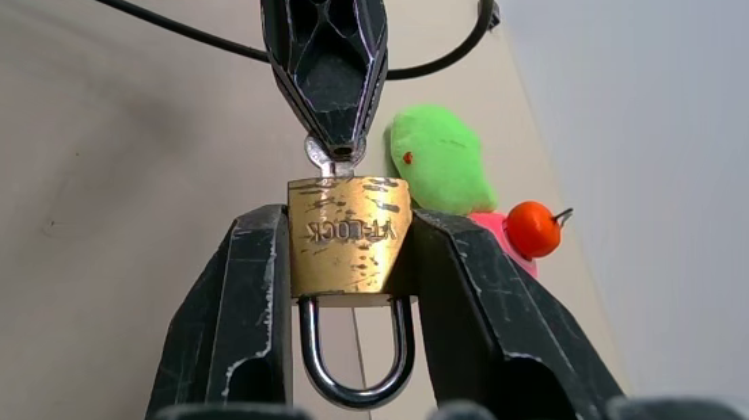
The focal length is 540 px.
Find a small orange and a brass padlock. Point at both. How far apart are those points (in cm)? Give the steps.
Small orange: at (533, 229), depth: about 38.6 cm
Brass padlock: at (349, 222), depth: about 9.9 cm
Gap in the image plane: about 15.3 cm
Depth gap = 38.6 - 9.9 = 28.7 cm
Straight-line distance = sqrt(gap in the image plane^2 + depth gap^2) = sqrt(15.3^2 + 28.7^2) = 32.5 cm
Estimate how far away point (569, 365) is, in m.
0.063
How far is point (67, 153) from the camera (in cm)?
25.1
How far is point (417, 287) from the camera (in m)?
0.097
